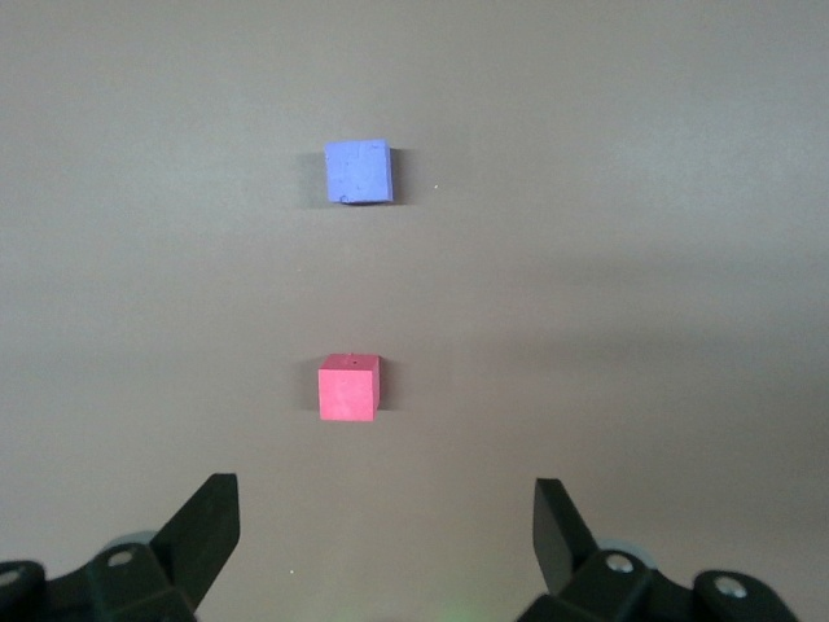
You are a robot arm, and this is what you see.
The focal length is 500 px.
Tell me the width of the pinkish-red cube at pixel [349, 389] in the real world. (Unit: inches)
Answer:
About 2.6in, judging by the image.
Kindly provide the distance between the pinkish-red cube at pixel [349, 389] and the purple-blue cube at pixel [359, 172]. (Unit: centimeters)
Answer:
Just about 22.9cm.
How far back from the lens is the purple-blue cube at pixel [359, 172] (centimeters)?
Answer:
50.4cm.
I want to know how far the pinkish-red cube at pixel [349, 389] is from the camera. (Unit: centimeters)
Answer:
It's about 55.0cm away.
